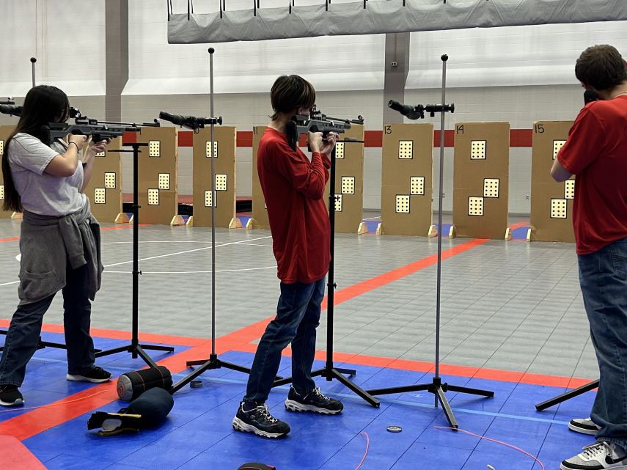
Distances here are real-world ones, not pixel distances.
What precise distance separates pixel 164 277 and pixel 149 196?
681 cm

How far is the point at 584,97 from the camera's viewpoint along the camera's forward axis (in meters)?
3.30

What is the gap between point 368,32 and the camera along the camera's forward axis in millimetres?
14002

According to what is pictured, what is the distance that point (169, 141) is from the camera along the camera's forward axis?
557 inches

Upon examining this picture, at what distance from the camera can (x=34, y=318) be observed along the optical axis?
376 cm

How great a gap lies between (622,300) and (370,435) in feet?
3.93

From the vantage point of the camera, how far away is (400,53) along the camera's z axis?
16.1 m

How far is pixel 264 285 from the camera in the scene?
767 cm

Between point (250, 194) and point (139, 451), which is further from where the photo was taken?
point (250, 194)

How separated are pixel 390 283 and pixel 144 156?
810 cm

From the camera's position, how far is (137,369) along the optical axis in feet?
14.2

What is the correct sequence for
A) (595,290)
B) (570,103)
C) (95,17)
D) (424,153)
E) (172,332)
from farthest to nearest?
(95,17) > (570,103) > (424,153) > (172,332) > (595,290)

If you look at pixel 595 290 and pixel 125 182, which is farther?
pixel 125 182

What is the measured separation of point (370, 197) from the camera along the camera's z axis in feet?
56.5

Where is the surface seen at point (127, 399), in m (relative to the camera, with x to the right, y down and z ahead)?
(-0.92, 0.82, 3.81)

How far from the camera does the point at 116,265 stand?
8.86 m

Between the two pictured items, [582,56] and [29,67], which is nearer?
[582,56]

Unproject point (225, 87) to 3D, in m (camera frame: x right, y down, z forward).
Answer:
(-1.98, -3.32, 17.39)

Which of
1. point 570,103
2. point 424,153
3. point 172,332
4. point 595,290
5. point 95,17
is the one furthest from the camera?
point 95,17

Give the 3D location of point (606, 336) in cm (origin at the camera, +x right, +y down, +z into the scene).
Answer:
(116, 40, 313)

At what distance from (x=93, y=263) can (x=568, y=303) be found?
14.4 feet

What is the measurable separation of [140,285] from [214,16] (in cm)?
880

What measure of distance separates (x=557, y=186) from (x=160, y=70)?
31.6 feet
